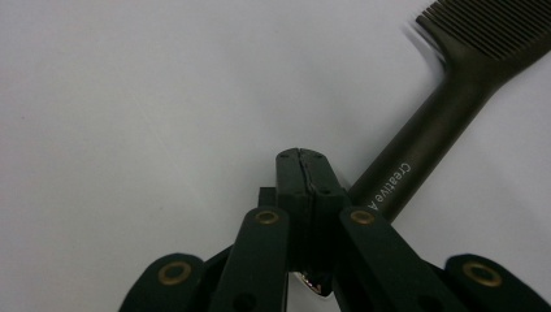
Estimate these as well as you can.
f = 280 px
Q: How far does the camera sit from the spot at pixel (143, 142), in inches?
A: 4.5 in.
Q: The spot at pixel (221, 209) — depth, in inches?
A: It's roughly 4.4 in from the lens.
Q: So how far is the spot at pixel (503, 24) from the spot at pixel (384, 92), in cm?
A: About 5.6 cm.
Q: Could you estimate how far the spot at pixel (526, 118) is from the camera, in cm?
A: 12.6 cm from the camera.
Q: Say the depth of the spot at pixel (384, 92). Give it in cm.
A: I'd estimate 12.4 cm.
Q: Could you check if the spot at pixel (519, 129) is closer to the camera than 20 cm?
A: yep
